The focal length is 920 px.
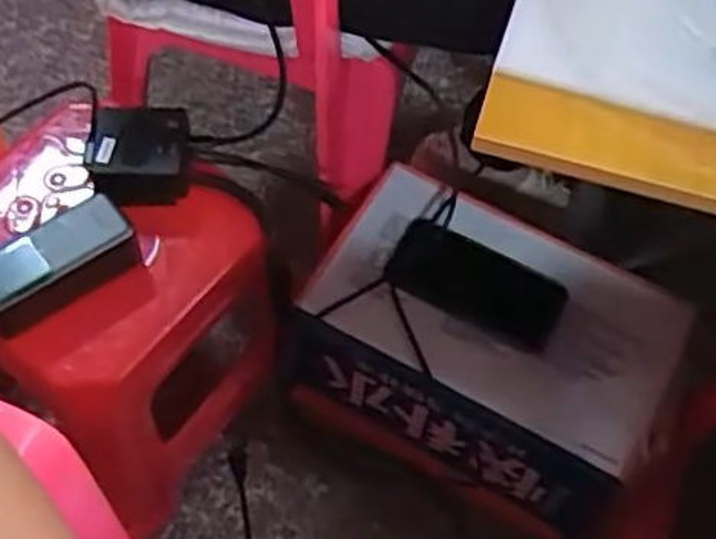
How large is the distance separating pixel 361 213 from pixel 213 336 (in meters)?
0.254

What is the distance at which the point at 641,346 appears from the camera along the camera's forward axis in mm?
830

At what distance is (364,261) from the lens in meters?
0.862

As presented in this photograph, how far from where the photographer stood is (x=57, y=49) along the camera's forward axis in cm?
121.9

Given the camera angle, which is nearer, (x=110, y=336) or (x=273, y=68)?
(x=110, y=336)

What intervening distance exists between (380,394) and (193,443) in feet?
0.622

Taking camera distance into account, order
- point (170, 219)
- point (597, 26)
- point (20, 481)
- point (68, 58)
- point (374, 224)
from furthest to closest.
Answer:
point (68, 58)
point (374, 224)
point (170, 219)
point (597, 26)
point (20, 481)

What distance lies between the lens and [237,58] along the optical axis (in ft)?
2.733

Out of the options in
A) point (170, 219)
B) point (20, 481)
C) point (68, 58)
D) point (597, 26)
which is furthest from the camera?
point (68, 58)

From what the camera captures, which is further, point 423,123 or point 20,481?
point 423,123

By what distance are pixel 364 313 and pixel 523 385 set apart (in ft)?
0.513

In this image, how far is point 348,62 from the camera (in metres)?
0.813

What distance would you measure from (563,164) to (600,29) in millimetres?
180

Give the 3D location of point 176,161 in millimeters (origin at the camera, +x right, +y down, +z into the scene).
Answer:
(-154, -91, 773)

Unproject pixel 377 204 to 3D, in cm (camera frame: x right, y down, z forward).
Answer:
(1.8, -6.3, 88.2)

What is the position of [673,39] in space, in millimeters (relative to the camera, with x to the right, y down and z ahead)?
(229, -167, 666)

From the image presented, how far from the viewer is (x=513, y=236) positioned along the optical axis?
34.96 inches

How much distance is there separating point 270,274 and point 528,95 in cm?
31.6

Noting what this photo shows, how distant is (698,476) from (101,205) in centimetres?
59.6

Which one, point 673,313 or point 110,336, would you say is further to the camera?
point 673,313

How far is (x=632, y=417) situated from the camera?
0.787m

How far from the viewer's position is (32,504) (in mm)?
384

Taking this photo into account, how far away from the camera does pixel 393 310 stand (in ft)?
2.792
